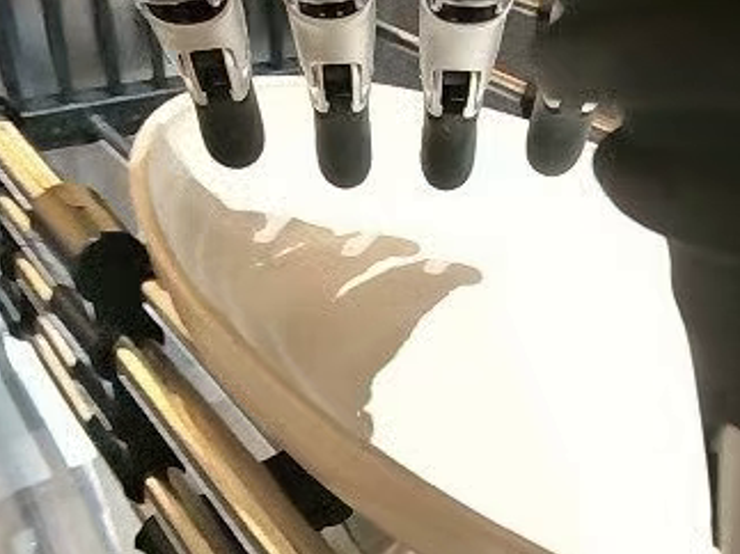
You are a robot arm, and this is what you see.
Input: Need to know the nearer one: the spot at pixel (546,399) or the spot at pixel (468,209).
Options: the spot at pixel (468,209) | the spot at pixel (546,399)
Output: the spot at pixel (546,399)
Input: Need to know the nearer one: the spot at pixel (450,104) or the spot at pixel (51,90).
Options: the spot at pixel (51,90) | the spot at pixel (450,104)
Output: the spot at pixel (450,104)
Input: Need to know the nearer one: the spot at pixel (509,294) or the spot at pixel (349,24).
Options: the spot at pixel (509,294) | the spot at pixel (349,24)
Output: the spot at pixel (349,24)
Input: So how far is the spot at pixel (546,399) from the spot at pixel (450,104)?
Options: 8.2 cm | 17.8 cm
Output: 8.2 cm
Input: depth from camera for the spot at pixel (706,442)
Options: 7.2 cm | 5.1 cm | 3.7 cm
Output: 7.2 cm
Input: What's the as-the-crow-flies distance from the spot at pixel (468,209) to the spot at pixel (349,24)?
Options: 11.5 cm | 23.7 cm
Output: 11.5 cm
